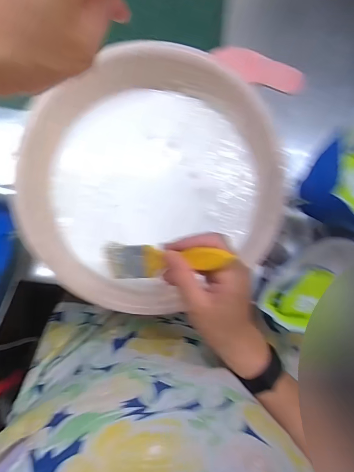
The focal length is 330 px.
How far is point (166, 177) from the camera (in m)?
0.37
